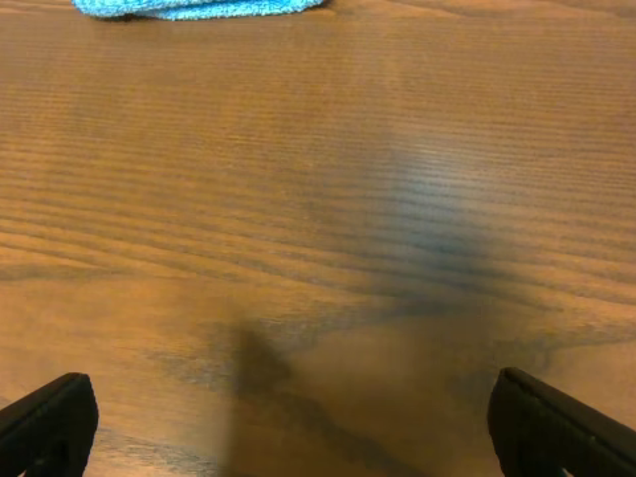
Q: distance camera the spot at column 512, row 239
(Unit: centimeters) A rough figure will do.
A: approx. 20 centimeters
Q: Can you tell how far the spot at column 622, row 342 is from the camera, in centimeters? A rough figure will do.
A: approx. 18 centimeters
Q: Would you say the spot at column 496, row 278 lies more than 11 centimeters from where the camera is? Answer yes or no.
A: yes
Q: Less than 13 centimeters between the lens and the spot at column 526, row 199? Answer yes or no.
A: no
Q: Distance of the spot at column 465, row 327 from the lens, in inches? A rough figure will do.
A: approx. 7 inches
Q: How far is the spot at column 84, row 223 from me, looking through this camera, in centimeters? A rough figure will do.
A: approx. 21 centimeters
